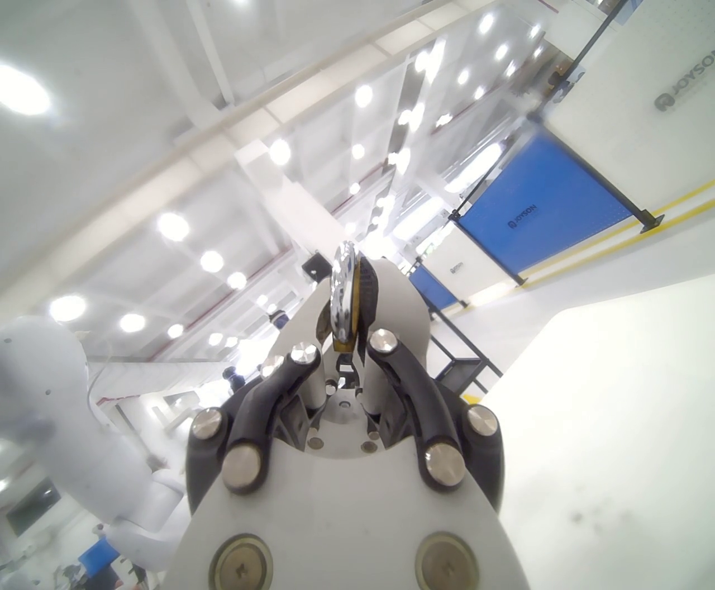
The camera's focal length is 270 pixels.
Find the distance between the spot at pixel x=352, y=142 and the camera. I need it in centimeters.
Roughly 326.4 cm from the viewpoint.
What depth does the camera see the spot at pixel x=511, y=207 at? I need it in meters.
Approximately 2.496 m.
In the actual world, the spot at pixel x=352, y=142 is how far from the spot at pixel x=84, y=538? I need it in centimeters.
I'd say 553.8 cm.
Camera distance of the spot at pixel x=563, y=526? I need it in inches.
It's about 9.4 in away.
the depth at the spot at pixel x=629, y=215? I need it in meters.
Close to 1.831 m.
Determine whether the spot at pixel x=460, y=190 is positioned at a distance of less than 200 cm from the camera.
No.
